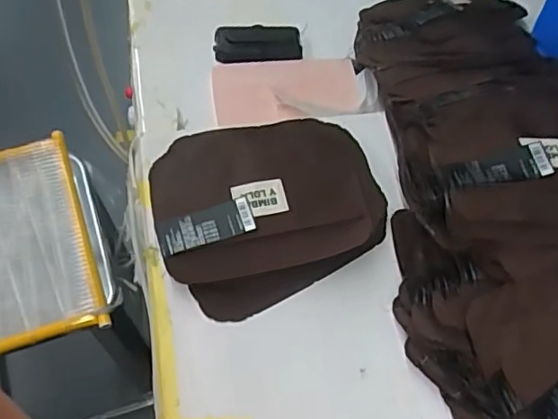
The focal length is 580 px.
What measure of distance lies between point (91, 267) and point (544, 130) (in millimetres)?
601

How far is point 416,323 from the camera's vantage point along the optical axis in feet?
1.740

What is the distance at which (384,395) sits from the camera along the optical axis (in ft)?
1.722

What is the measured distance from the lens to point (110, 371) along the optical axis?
1198 mm

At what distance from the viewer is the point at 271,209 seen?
552 millimetres

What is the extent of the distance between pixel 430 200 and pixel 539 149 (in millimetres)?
106

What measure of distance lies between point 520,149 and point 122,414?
0.984 metres

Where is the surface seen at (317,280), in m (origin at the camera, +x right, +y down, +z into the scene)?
(0.037, 0.069, 0.566)

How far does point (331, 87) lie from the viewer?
2.333 ft

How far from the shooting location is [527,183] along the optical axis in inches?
20.09

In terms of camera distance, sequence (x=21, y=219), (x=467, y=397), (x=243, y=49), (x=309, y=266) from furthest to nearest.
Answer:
(x=21, y=219) → (x=243, y=49) → (x=309, y=266) → (x=467, y=397)

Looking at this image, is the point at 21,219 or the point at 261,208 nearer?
the point at 261,208

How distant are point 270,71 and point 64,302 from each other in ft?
1.352

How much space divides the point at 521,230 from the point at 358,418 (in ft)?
0.718

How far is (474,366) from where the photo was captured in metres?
0.502

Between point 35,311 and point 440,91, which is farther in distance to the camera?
point 35,311

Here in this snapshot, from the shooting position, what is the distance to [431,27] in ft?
2.408

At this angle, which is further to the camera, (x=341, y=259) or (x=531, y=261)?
(x=341, y=259)

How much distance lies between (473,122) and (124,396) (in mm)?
946

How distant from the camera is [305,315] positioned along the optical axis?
553mm

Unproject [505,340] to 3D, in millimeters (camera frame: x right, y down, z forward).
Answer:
(193, 111, 500)

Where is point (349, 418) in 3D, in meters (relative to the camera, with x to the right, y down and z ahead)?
(0.063, 0.187, 0.523)

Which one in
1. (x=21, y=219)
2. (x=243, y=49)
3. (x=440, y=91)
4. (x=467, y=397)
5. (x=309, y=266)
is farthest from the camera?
(x=21, y=219)
